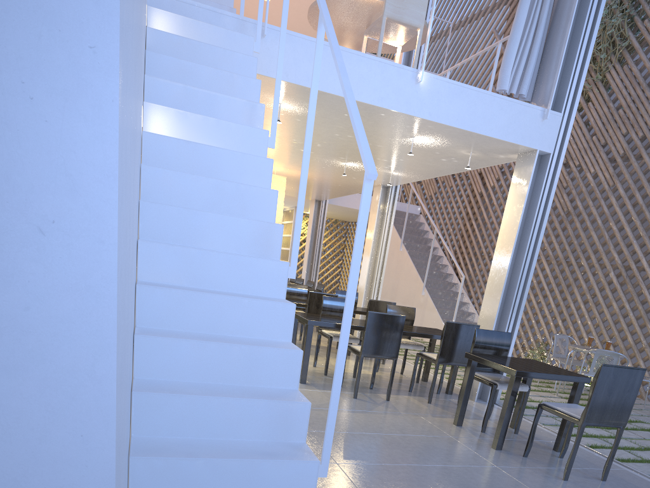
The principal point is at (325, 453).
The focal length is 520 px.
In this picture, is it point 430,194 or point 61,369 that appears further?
point 430,194

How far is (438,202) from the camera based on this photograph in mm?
6057

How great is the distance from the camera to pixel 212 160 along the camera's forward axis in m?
1.49

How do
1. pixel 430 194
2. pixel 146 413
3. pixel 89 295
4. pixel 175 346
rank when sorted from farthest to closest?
pixel 430 194 > pixel 175 346 > pixel 146 413 > pixel 89 295

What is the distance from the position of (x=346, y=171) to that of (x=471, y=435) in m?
2.55

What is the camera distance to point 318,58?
1201mm

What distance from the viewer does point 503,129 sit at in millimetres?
2366

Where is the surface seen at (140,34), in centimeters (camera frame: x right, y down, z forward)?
(-36, -82, 102)

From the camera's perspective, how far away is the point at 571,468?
1.82m

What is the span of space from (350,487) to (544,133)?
2.08 m

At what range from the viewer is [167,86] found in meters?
1.58

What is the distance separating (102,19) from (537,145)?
2619 millimetres

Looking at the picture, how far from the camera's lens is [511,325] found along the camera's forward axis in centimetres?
276

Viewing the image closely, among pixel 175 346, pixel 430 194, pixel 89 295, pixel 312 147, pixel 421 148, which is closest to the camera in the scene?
pixel 89 295

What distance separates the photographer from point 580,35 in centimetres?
233

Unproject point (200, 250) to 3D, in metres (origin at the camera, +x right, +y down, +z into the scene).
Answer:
(-0.30, -0.49, 1.26)

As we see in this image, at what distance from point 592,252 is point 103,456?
4.69 metres

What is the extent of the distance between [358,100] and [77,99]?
214 centimetres

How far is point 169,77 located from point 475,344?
5.02 feet

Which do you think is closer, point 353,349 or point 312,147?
point 353,349

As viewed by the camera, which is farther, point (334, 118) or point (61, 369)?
point (334, 118)

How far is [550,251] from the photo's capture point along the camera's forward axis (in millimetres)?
4579

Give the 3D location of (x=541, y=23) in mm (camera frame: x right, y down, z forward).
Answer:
(967, -1927, 2337)
